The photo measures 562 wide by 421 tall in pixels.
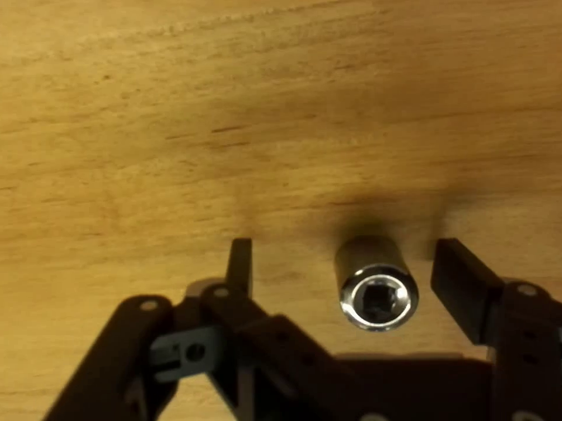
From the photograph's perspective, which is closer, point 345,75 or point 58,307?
point 345,75

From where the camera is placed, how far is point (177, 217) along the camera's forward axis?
172 millimetres

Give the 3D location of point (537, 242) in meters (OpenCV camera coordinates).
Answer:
(0.099, 0.013, 0.168)

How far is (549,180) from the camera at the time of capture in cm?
16.0

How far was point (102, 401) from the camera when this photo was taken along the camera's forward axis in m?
0.080

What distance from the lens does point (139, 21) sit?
0.149m

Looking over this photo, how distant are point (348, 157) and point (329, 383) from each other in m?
0.099

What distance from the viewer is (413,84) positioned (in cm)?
15.1

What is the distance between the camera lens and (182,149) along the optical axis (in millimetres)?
162

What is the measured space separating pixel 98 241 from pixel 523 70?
172 millimetres

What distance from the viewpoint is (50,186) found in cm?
17.0

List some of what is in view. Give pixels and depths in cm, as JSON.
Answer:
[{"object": "shiny cylindrical socket", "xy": [377, 295], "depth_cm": 14.9}]

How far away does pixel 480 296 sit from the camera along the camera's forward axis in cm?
13.2

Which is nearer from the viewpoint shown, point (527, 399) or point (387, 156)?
point (527, 399)

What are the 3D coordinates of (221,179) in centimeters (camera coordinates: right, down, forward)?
(-2.3, -1.2, 16.6)

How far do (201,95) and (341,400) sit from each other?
118 mm

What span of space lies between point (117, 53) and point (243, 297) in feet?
0.327

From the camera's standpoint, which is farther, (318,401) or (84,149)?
(84,149)
